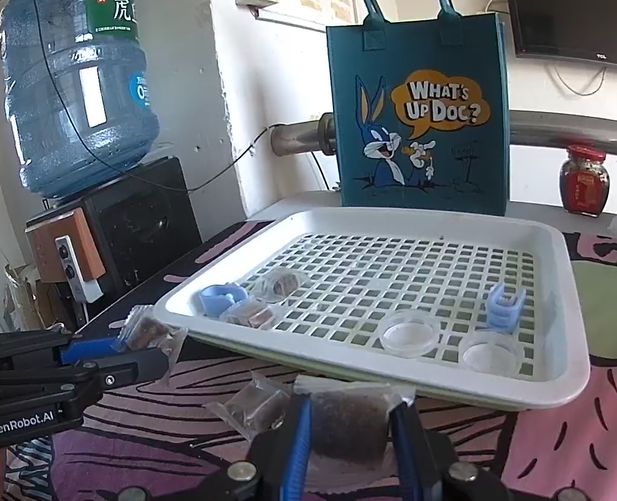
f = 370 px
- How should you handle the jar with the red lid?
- Grip it firmly around the body and keep it upright, since it may be breakable.
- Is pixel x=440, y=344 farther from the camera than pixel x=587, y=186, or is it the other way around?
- pixel x=587, y=186
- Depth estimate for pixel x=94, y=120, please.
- 44.4 cm
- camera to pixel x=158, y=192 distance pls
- 56.7 cm
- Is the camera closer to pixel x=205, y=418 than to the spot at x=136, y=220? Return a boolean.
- true
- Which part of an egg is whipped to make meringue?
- The egg white.
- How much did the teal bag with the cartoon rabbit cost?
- I can't tell from the photo.
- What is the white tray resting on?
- A table with a colourful patterned cover.
